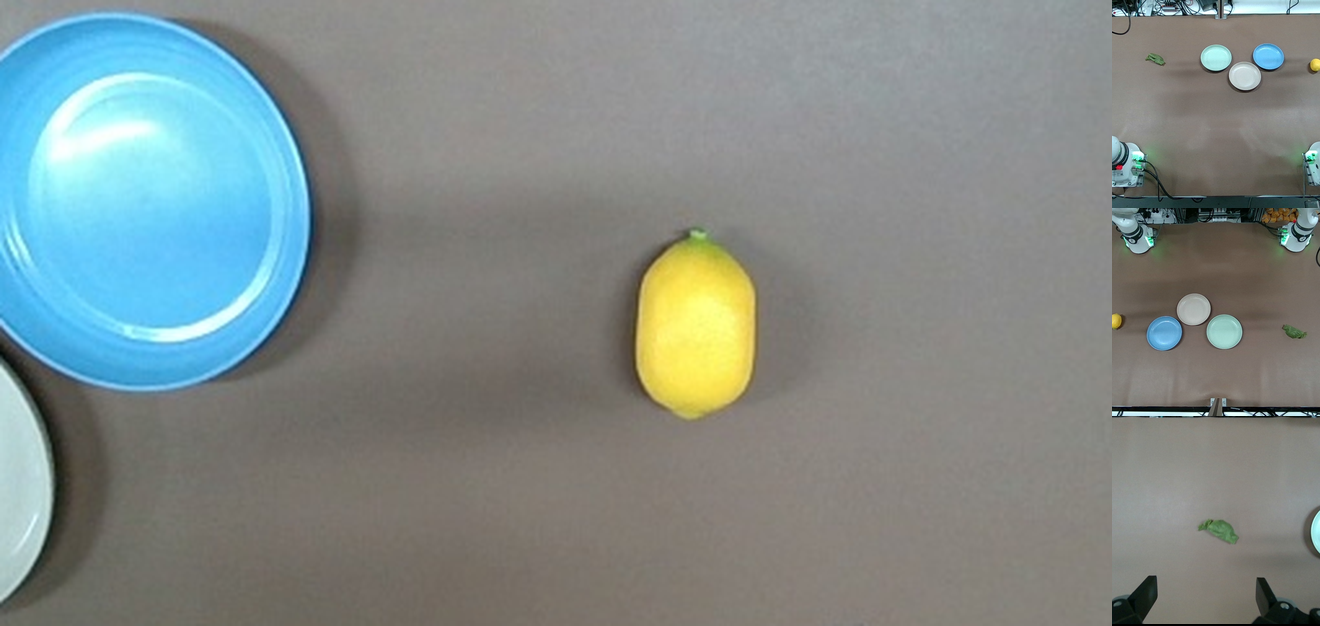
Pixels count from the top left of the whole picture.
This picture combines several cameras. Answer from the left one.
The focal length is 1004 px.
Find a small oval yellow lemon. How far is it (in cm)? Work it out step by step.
Location: (694, 329)
Endpoints: (694, 230), (694, 418)
Apparent size = 418 - 230 = 188 px
Actual size ≈ 9.2 cm
Depth = focal length · actual size / apparent size = 1004 · 9.2 / 188 = 49.1 cm
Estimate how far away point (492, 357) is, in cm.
54.2
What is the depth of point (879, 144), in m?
0.506
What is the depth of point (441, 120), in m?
0.522
